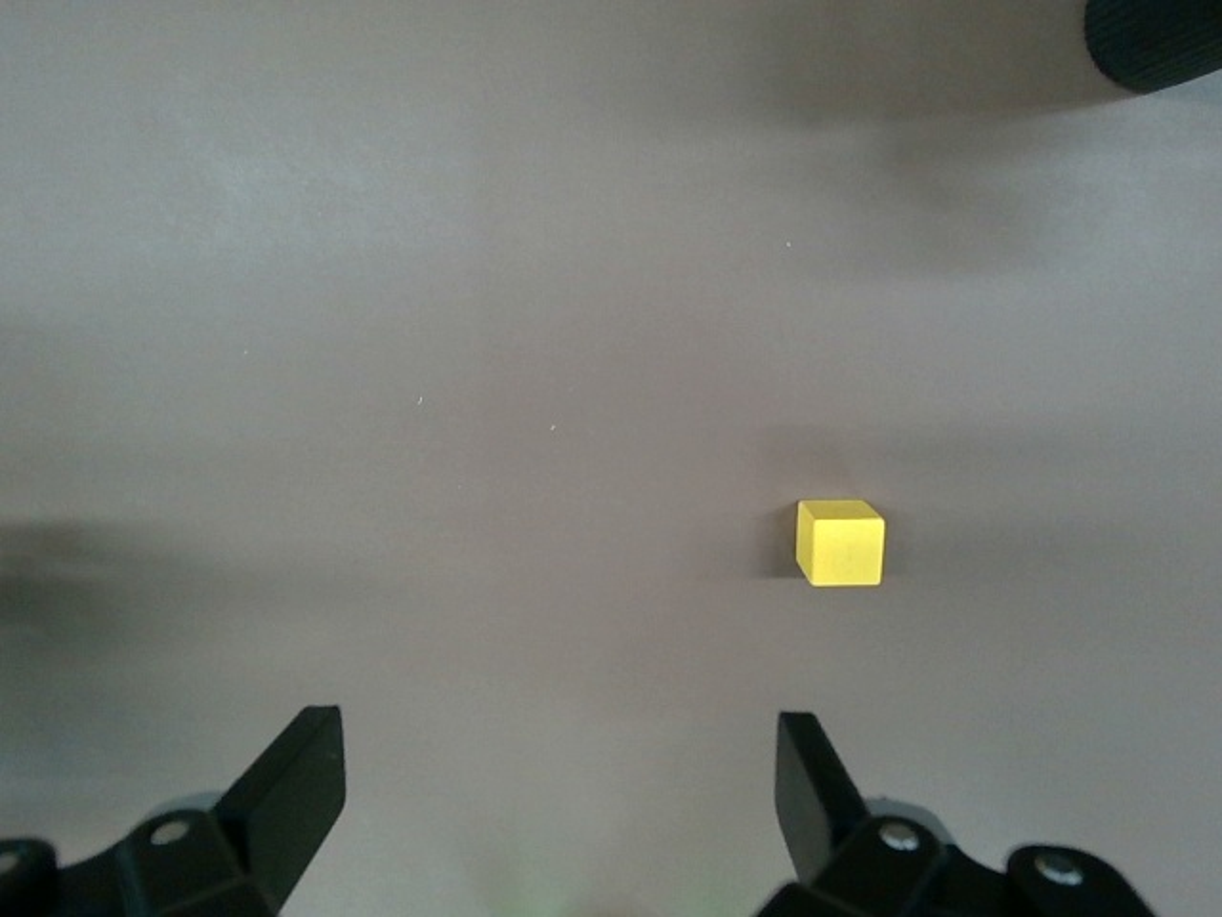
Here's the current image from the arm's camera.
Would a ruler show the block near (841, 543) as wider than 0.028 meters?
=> yep
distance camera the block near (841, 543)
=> 0.51 meters
